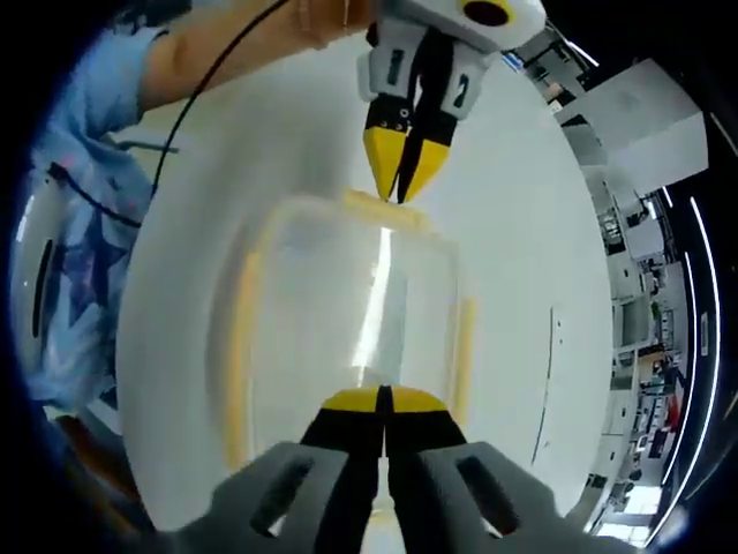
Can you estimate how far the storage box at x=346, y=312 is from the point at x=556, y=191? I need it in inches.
About 25 inches apart.
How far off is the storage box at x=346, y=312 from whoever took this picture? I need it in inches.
Looks like 8 inches.
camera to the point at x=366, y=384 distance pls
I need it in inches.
Estimated at 8 inches.
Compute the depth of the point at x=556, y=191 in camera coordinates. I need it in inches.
19 inches, roughly.
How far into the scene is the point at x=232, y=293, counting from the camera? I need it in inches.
It's 7 inches away.
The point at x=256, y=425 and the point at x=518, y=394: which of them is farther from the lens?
That would be the point at x=518, y=394.
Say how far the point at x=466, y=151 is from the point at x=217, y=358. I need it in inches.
Approximately 16 inches.
